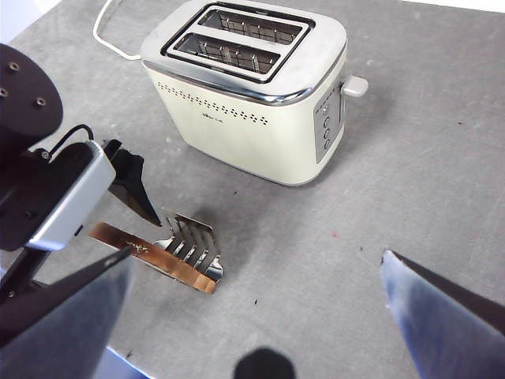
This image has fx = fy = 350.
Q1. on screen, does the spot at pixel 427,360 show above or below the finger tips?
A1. below

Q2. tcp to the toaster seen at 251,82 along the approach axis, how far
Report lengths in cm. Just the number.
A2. 28.6

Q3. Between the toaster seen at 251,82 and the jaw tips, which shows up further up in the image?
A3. the toaster seen at 251,82

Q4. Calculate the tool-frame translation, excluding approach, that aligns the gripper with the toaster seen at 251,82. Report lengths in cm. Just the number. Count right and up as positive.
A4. -0.8, +4.0

